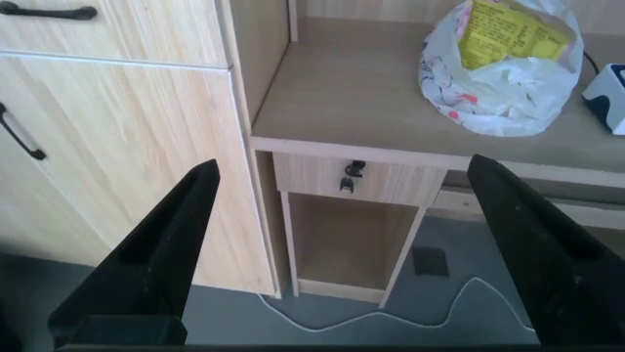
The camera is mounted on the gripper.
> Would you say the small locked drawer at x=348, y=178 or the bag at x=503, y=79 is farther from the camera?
The small locked drawer, by depth.
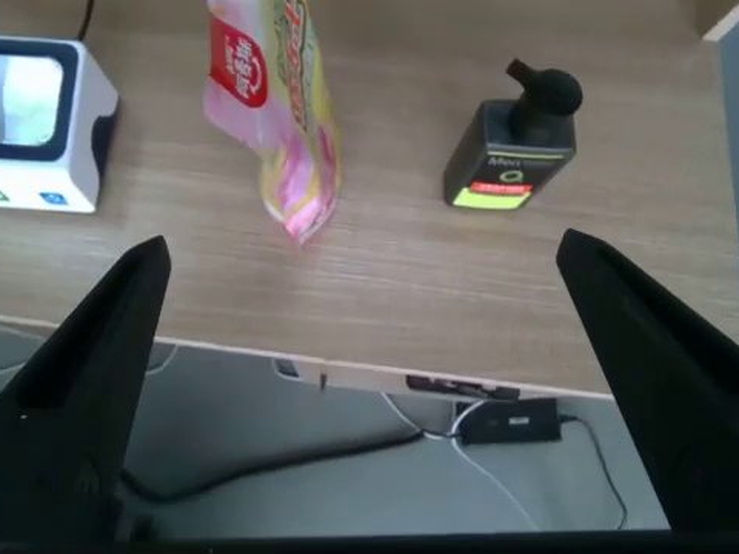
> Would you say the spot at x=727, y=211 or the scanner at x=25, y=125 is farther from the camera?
The spot at x=727, y=211, by depth.
